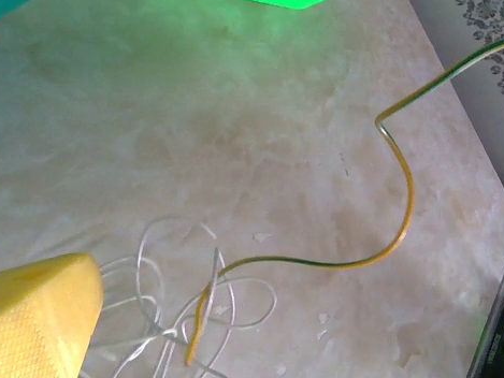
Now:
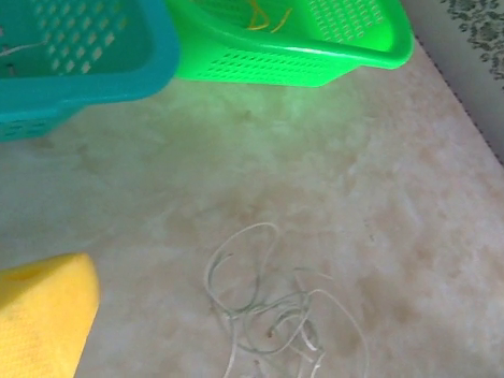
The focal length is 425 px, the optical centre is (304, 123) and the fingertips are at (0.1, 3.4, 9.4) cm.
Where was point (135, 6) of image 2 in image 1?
out of view
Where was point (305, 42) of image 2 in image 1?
out of view
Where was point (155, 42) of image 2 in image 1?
out of view
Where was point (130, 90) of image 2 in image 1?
out of view
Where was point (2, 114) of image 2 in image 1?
out of view
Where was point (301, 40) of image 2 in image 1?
out of view
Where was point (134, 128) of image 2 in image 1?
[97, 31]
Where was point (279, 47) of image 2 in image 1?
out of view
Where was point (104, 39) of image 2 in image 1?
out of view
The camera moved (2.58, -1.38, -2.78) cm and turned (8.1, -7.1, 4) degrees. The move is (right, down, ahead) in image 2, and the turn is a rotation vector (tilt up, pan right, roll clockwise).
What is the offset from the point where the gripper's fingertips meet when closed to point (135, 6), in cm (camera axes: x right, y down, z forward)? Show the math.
In image 1: out of view, so can't triangulate
Depth by eye ≈ 21.0 cm
Right of the camera = (x - centre x) * depth / focal length = (135 - 304) * 21.0 / 425 = -8.4 cm
Down from the camera = (y - centre y) * depth / focal length = (6 - 123) * 21.0 / 425 = -5.8 cm
Offset = (right, down, depth) - fingertips = (-8.4, -5.8, 21.0) - (0.1, 3.4, 9.4) = (-8.5, -9.2, 11.6) cm
Would the fingertips close on that exact spot? no
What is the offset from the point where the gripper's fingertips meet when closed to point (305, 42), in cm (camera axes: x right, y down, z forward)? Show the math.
In image 1: out of view, so can't triangulate
Depth by eye ≈ 28.9 cm
Right of the camera = (x - centre x) * depth / focal length = (305 - 304) * 28.9 / 425 = 0.1 cm
Down from the camera = (y - centre y) * depth / focal length = (42 - 123) * 28.9 / 425 = -5.5 cm
Offset = (right, down, depth) - fingertips = (0.1, -5.5, 28.9) - (0.1, 3.4, 9.4) = (0.0, -8.9, 19.5) cm
Would the fingertips close on that exact spot? no
